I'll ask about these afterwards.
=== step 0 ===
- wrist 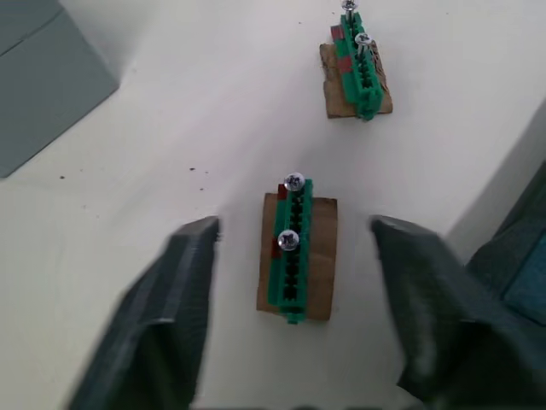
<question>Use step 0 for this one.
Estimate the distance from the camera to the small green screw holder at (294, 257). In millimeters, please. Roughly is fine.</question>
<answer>about 106 mm</answer>
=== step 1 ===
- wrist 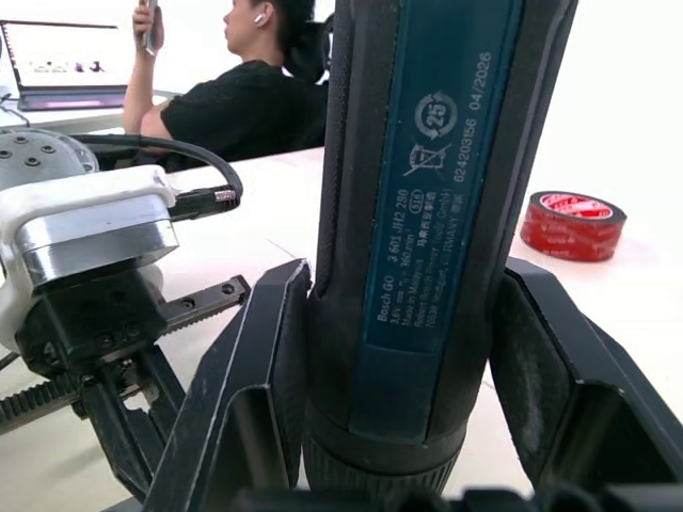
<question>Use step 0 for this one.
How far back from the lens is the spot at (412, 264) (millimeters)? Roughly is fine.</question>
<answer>about 80 mm</answer>
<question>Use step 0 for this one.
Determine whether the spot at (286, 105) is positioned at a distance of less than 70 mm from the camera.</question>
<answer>no</answer>
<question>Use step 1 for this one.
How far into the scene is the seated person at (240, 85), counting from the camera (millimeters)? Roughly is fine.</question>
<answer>about 868 mm</answer>
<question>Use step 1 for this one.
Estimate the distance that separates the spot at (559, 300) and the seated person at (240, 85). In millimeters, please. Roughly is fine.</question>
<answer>about 908 mm</answer>
